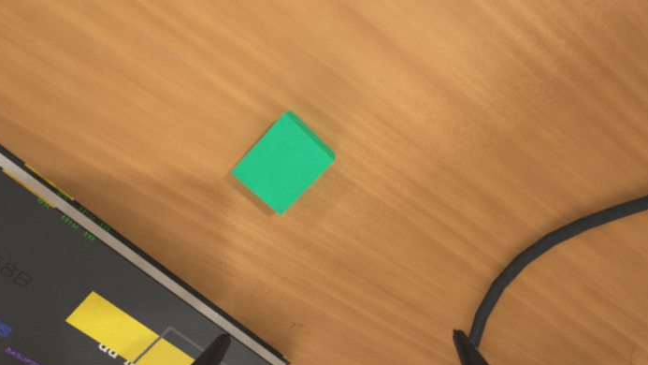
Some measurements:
The end effector reaches the book at (87, 323) with its fingertips after moving 9.3 cm to the left, 0.1 cm up and 0.7 cm forward.
To touch the block at (284, 163), the robot must shift its gripper 1.7 cm to the left, 5.9 cm up and 0.7 cm forward.
Centering the claw on point (269, 61) means moving it 2.1 cm to the left and 8.9 cm up.
Measured at the fingertips, my distance to point (564, 324) is 9.8 cm.
Depth-wise, along the approach, point (269, 61) lies in front of the fingers by 2.0 cm.
